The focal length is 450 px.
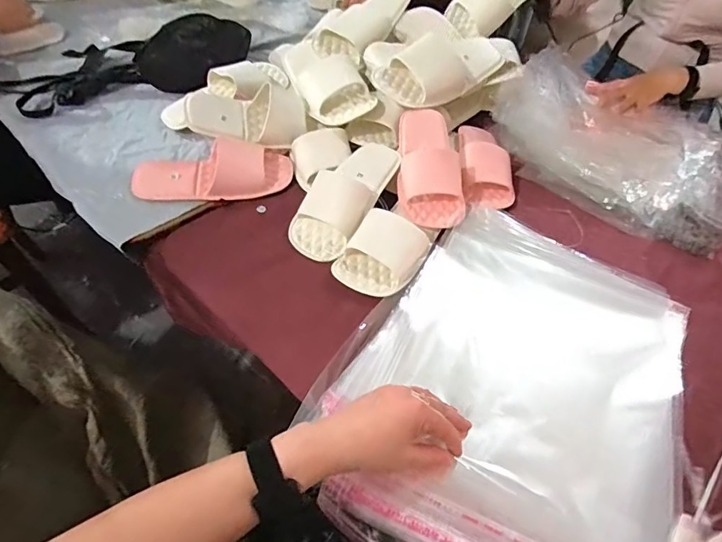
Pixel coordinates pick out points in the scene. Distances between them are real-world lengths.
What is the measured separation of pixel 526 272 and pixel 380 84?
414 mm

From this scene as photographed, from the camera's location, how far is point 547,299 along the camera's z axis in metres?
0.60

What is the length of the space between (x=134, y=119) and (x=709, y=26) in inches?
51.72

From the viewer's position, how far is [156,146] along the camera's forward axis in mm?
799

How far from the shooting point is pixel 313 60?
821 millimetres

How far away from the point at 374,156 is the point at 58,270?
56.44 inches

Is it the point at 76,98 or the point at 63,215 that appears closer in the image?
the point at 76,98

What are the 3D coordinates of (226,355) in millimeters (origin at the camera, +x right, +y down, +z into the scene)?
(-368, 230, 1261)

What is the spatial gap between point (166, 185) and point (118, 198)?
71 mm

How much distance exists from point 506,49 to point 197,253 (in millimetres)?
726

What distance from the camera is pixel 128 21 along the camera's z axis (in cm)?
102.1

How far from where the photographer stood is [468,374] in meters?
0.52

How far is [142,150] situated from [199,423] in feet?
1.63

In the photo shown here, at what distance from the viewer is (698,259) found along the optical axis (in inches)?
27.36

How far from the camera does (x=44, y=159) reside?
73.8cm

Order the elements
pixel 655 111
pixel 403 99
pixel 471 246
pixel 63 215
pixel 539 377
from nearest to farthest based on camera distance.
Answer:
pixel 539 377, pixel 471 246, pixel 403 99, pixel 655 111, pixel 63 215

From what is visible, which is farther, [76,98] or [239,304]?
[76,98]

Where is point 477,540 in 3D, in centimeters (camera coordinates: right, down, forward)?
(10.6, 24.4, 40.7)

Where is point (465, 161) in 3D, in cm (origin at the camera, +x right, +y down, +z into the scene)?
(17.6, -18.1, 74.8)

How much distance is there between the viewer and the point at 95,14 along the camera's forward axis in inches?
39.41

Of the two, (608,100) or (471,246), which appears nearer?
(471,246)

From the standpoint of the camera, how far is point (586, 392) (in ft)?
1.69

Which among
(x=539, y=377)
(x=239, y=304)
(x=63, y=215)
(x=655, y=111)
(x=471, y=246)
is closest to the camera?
(x=539, y=377)
